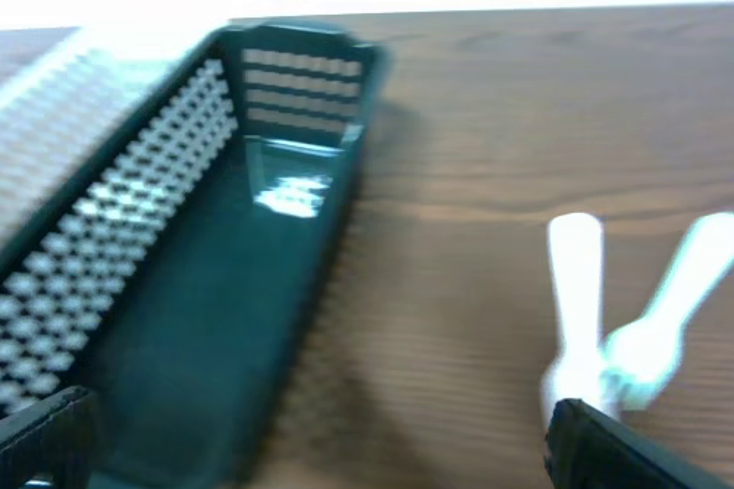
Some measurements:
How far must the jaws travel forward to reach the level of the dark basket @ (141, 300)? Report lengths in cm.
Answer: About 18.2 centimetres.
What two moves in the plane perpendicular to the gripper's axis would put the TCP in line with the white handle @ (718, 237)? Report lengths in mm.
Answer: 234 millimetres to the right, 35 millimetres down.
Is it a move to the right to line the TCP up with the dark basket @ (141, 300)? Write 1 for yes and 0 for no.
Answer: 0
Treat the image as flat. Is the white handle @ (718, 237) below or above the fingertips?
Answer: Above.
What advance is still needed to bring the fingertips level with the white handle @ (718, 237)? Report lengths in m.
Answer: About 0.189 metres.
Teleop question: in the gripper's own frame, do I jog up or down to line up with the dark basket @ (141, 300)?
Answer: Down.
